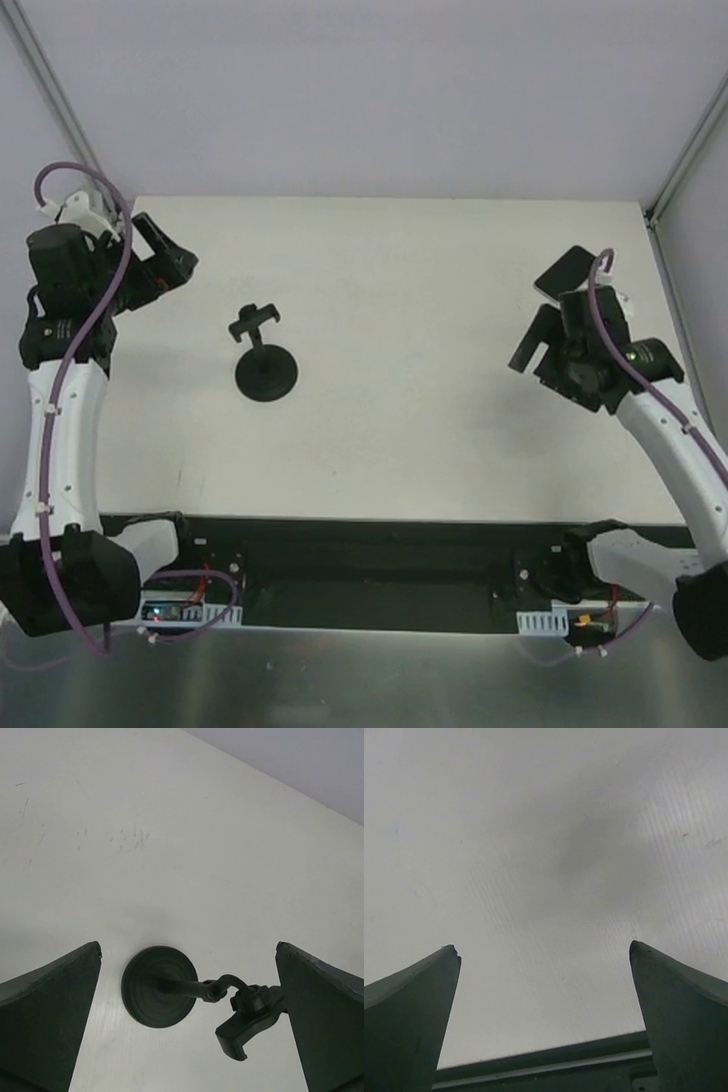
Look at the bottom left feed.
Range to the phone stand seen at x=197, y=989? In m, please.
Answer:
0.312 m
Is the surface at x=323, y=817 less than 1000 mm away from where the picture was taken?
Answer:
yes
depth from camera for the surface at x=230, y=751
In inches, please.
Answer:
22.2 in
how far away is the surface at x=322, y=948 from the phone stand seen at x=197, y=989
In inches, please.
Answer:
15.0 in
